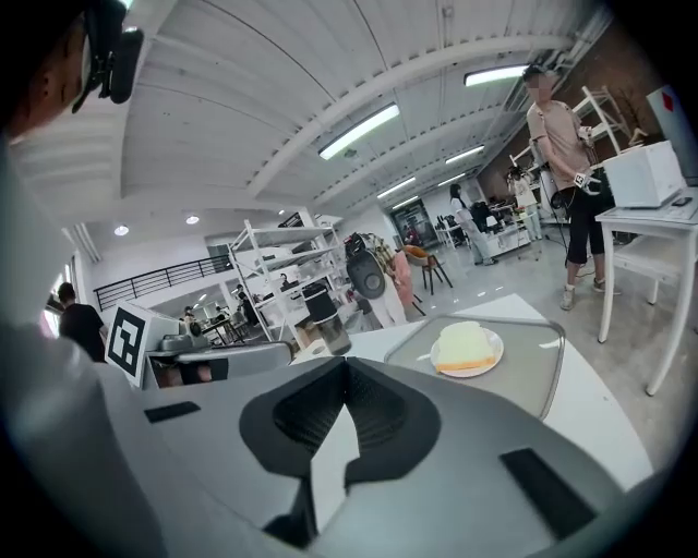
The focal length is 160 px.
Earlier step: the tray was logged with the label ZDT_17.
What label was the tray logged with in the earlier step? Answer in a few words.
ZDT_17
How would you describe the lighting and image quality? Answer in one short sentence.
The room is brightly lit, with strong fisheye distortion and dark corners.
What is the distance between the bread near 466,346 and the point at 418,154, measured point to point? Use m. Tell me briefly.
~4.92m
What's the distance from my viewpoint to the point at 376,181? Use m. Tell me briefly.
About 4.49m from the camera.
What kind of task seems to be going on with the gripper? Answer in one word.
Manipulation
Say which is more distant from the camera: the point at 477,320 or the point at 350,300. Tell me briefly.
Farther: the point at 350,300
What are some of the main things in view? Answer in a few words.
Gripper, bread, plate, tray, tables, shelves, people
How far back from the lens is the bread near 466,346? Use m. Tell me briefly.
About 0.27m from the camera.
